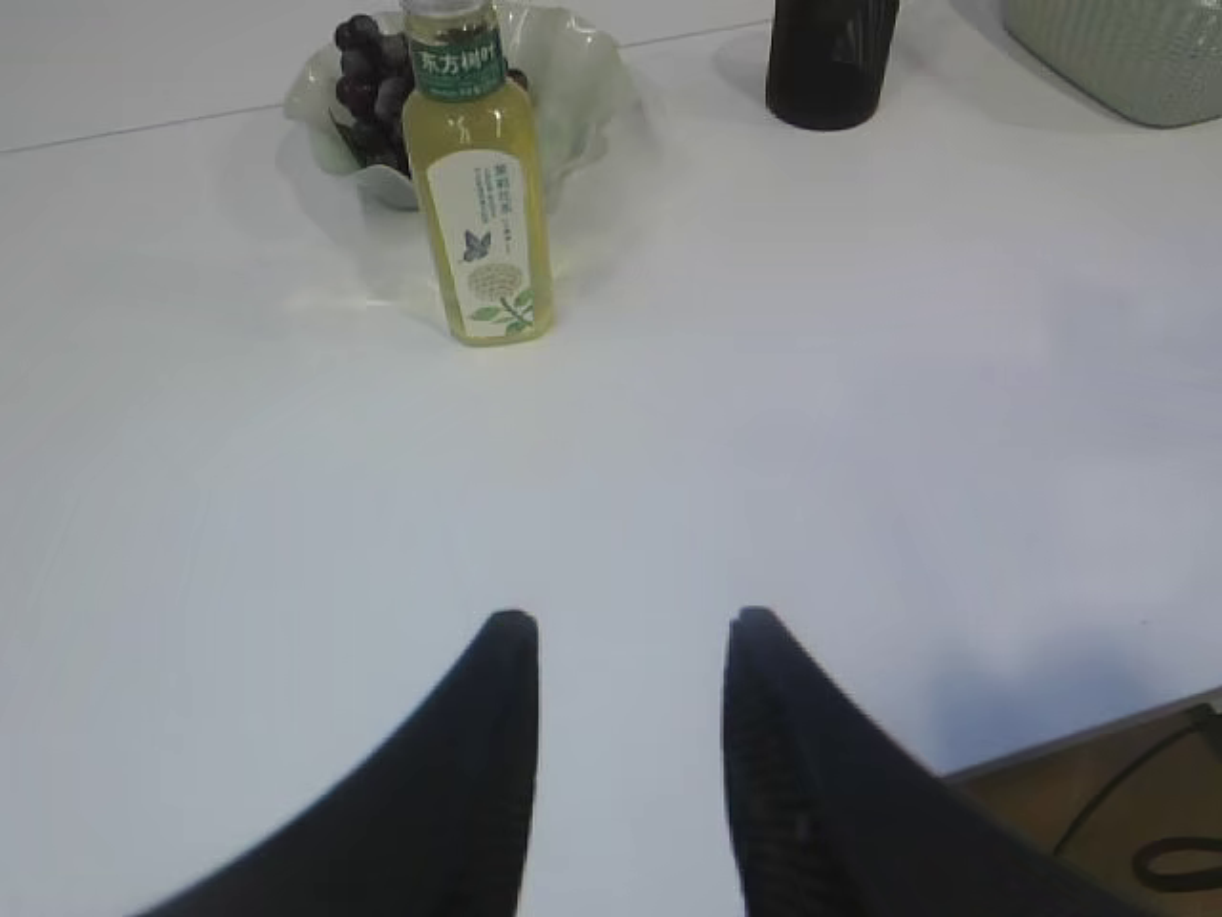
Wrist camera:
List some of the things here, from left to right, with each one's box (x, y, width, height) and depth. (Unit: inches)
1. white bowl: [283, 4, 357, 206]; 25.6 in
2. dark grape bunch: [334, 13, 195, 165]; 22.1 in
3. yellow tea bottle: [403, 0, 149, 346]; 16.8 in
4. black cylindrical cup: [766, 0, 133, 130]; 24.0 in
5. gray-green basket: [1002, 0, 220, 128]; 23.9 in

